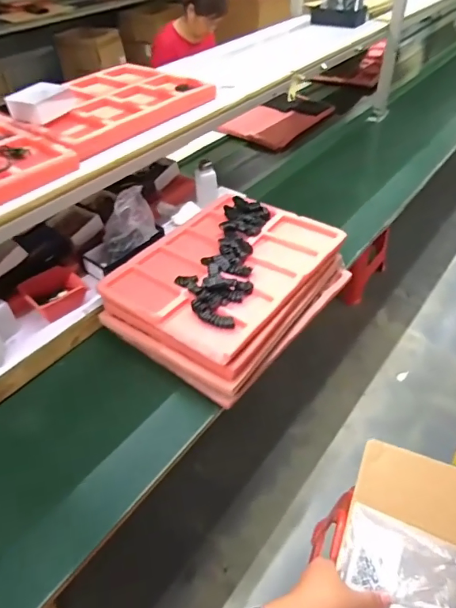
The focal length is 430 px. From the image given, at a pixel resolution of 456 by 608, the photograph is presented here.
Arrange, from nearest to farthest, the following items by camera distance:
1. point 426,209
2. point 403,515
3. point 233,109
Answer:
point 403,515 → point 233,109 → point 426,209

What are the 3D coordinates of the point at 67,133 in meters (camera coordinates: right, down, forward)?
(-0.335, -0.357, 0.900)

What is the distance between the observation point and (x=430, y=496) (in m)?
0.571

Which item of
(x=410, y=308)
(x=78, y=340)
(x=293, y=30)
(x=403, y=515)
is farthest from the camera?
(x=410, y=308)

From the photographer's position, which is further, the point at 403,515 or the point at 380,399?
the point at 380,399

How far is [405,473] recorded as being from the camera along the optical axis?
0.589 meters

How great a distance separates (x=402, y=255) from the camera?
7.045ft

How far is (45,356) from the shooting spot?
92.8 cm

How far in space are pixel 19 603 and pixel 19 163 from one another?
0.994 m

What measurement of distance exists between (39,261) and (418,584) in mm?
941

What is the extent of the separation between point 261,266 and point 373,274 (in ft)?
4.170

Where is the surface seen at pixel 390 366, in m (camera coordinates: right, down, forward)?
(0.681, 0.262, 1.802)

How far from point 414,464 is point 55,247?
2.938 ft

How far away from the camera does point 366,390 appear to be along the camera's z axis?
5.650ft

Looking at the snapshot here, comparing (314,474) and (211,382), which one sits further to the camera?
(314,474)

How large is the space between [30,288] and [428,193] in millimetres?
2164

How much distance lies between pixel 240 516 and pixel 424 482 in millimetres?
953

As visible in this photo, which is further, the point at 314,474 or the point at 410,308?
the point at 410,308

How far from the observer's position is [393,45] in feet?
5.467

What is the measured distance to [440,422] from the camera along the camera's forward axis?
1611 mm

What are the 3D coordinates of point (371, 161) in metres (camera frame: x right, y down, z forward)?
(0.607, -0.602, 1.819)

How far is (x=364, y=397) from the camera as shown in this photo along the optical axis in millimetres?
1684

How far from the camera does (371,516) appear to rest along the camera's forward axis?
1.808 feet
